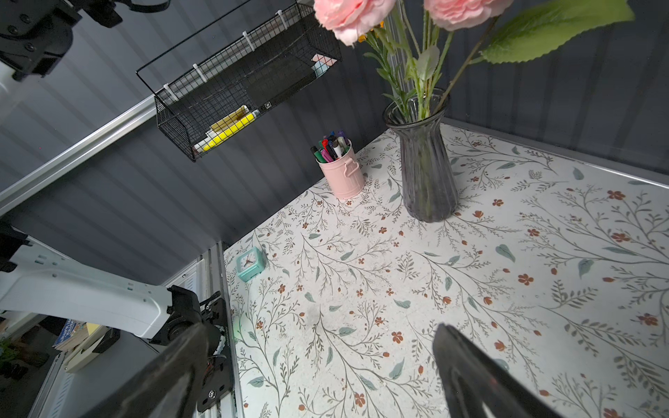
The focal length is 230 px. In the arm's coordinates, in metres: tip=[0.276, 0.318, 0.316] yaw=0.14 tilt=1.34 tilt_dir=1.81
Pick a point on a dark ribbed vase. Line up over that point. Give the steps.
Dark ribbed vase: pixel (426, 174)
Spot straight below the gripper: below the picture
Gap right in the picture ≈ 0.111 m
Gap up in the picture ≈ 0.295 m
Picture right, in the arm's axes = (cos(yaw), sin(yaw)) = (cos(0.14), sin(0.14)) = (0.990, 0.140)
Picture up, in the arm's axes = (-sin(yaw), cos(yaw)) = (-0.140, 0.990)
Move = gap right * picture right + gap up * picture up = 0.111 * (0.990, 0.140) + 0.295 * (-0.140, 0.990) = (0.069, 0.308) m
Target = tip + move = (0.276, 0.318) + (0.069, 0.308) = (0.345, 0.626) m
Distance to move = sqrt(0.069^2 + 0.308^2) = 0.316 m
Lined up already (within 0.02 m)? 0.316 >= 0.02, so no
